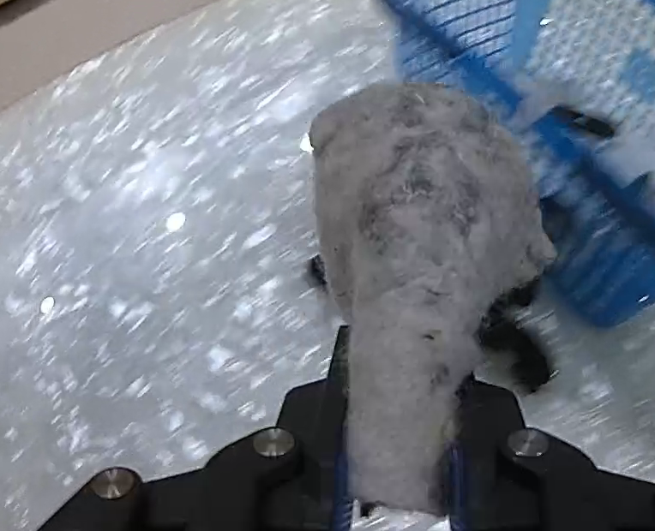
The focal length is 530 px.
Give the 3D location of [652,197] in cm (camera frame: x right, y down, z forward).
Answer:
(19.5, -3.7, 27.1)

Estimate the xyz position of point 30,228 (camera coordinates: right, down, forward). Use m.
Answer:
(-0.230, -0.022, 0.358)

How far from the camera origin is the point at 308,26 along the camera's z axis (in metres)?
0.446

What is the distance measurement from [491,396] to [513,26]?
368 mm

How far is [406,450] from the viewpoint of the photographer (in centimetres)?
8.4

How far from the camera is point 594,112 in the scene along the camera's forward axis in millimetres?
360

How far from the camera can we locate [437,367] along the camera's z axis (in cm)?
8.9

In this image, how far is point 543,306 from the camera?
31.2 cm

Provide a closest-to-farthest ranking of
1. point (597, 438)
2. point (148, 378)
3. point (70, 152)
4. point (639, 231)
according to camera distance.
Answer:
point (639, 231), point (597, 438), point (148, 378), point (70, 152)

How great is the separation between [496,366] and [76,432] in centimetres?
26.0

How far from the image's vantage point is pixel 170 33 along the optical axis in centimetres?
45.2

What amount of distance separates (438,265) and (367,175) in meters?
0.029

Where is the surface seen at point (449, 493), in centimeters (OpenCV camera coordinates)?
(1.9, 3.9, 8.1)

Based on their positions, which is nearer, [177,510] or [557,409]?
[177,510]

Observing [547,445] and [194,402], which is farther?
[194,402]

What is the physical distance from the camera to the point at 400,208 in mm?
104

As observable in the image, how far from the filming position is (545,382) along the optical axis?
0.279 m

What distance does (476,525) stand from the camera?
0.066 metres

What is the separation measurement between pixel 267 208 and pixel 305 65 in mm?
146

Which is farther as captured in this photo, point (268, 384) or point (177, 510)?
point (268, 384)

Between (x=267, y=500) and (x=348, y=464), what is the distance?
0.056 ft

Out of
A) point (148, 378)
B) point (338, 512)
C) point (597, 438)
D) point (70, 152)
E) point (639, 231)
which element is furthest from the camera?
point (70, 152)

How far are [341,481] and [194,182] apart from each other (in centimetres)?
32.1
